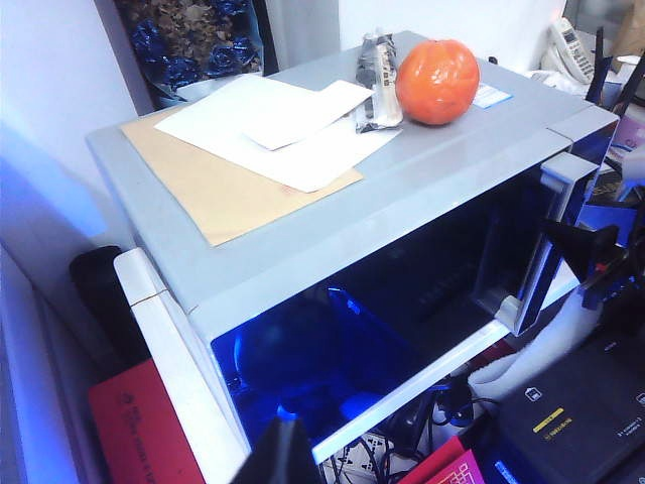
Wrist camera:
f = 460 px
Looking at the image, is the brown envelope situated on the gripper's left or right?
left
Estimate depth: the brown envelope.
38.0 centimeters
